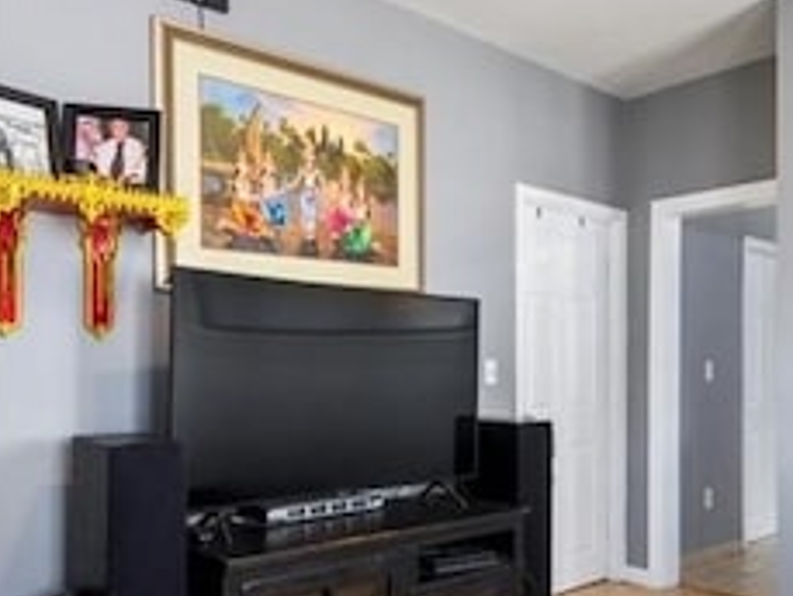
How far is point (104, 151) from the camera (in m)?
2.398
